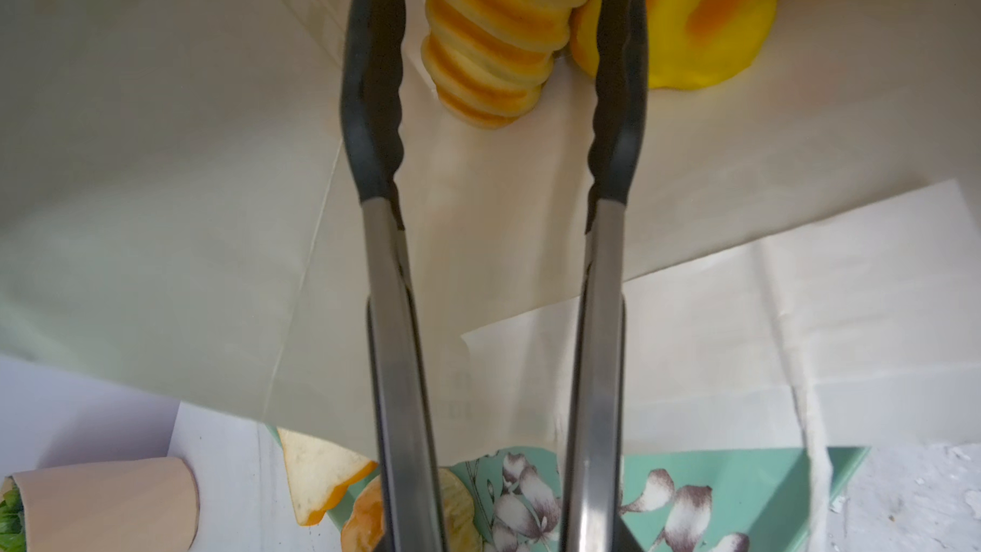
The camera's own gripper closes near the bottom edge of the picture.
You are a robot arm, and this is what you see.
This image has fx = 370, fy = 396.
how far in front of the tool tip is the green floral tray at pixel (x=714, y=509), along the approach
I need it in cm. Answer: 5 centimeters
Horizontal alignment with the green floral tray requires moving which way, left or right? Answer: right
